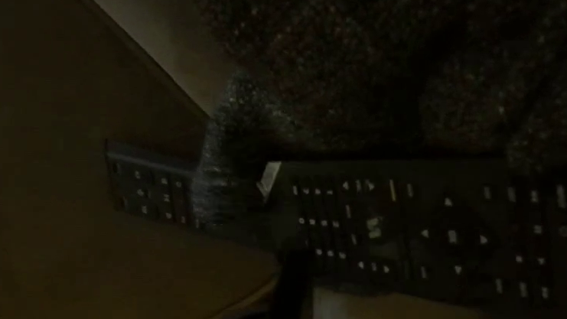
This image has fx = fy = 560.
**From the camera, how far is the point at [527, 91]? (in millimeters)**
approx. 144 mm

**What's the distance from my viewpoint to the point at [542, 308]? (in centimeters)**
approx. 16.7 cm

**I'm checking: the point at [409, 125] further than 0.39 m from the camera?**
no

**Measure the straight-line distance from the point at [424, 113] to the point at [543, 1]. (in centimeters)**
approx. 5.7 cm

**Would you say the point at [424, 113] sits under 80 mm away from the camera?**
no

